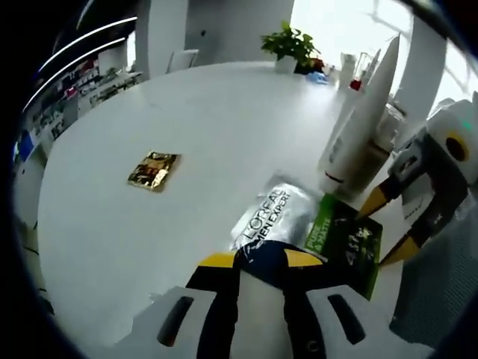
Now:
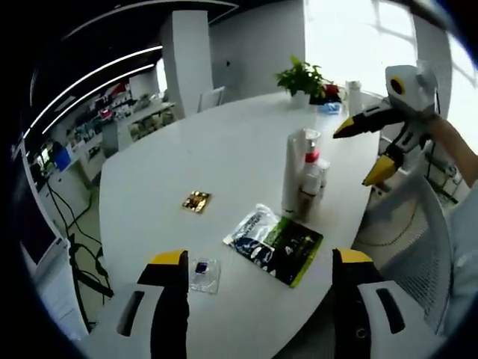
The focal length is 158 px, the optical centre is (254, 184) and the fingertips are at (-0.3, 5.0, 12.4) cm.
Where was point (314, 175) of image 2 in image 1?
[393, 126]
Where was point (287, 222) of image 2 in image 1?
[333, 203]
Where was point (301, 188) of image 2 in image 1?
[373, 142]
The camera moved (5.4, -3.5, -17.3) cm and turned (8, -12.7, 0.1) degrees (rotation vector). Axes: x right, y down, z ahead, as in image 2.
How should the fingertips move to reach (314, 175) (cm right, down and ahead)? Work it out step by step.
In image 1: (393, 126)
Lens distortion: too large to triangulate
Estimated depth: about 23.6 cm
Right of the camera: about 9.4 cm
Down from the camera: about -1.4 cm
Offset = (right, down, depth) - fingertips = (9.4, -1.4, 23.6) - (-0.3, 5.0, 12.4) = (9.7, -6.4, 11.2) cm
Would the fingertips close on that exact spot? no
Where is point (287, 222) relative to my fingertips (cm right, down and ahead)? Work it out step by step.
In image 1: (333, 203)
Lens distortion: small
Corrected for the turn = (333, 203) rotated by (-8, 12.7, -0.1) degrees = (387, 231)
Parallax in x = 387 - 287 = 100 px
Pixels from centre = 387 - 254 = 133 px
Depth = (focal length * move right - pixels from centre * move ahead) / parallax = (158 * 5.4 - 133 * (-17.3)) / 100 = (853.2 - (-2300.9)) / 100 = 3154.1 / 100 = 31.5 cm
Right of the camera: about 6.9 cm
Down from the camera: about 7.9 cm
Offset = (right, down, depth) - fingertips = (6.9, 7.9, 31.5) - (-0.3, 5.0, 12.4) = (7.2, 2.9, 19.1) cm
Would the fingertips close on that exact spot? no
